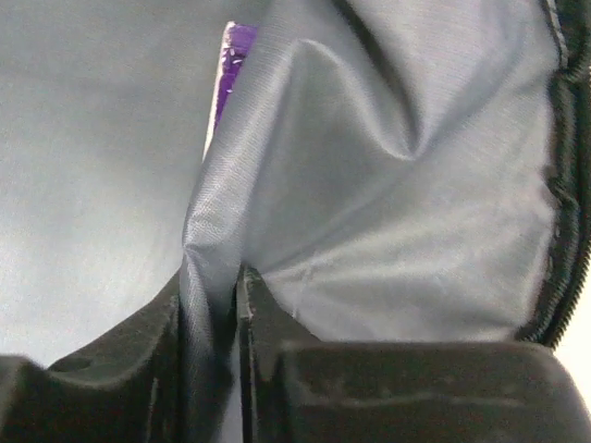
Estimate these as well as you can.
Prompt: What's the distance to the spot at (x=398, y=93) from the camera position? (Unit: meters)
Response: 0.160 m

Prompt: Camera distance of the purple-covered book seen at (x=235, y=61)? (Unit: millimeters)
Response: 161 mm

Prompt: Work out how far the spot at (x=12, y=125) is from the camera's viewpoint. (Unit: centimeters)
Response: 15.7 cm

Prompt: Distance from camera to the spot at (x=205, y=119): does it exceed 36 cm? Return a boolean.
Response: False

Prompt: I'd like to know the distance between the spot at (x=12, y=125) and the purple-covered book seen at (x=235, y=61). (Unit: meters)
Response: 0.083 m

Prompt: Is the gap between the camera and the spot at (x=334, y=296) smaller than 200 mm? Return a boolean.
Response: True

